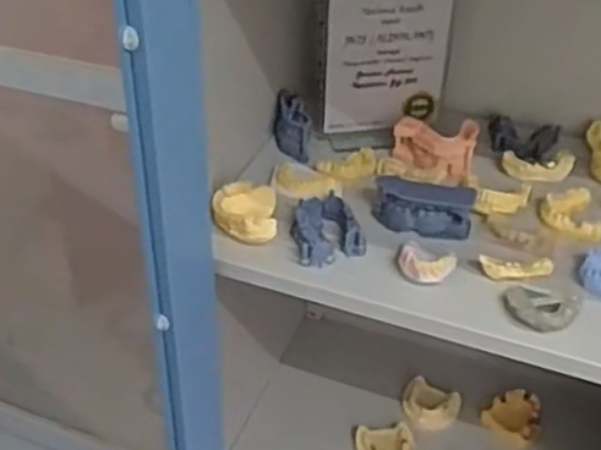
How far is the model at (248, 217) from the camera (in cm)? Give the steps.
Endpoints: (211, 209), (277, 209)
Real size ≈ 6.3 cm
Size in the image = 277 − 211 = 66 px
Focal length ≈ 820 px
Depth = focal length × real size / size in the image = 820 × 6.3 / 66 = 78.3 cm
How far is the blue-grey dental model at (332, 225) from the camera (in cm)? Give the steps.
Endpoints: (310, 197), (329, 265)
Real size ≈ 6.7 cm
Size in the image = √((329 − 310)² + (265 − 197)²) = 71 px
Depth = focal length × real size / size in the image = 820 × 6.7 / 71 = 77.4 cm
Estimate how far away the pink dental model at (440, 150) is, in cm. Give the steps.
Endpoints: (391, 150), (476, 150)
Real size ≈ 9.0 cm
Size in the image = 476 − 391 = 85 px
Depth = focal length × real size / size in the image = 820 × 9.0 / 85 = 86.8 cm
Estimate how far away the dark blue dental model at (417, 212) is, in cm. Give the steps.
Endpoints: (372, 203), (472, 219)
Real size ≈ 9.8 cm
Size in the image = √((472 − 372)² + (219 − 203)²) = 101 px
Depth = focal length × real size / size in the image = 820 × 9.8 / 101 = 79.6 cm
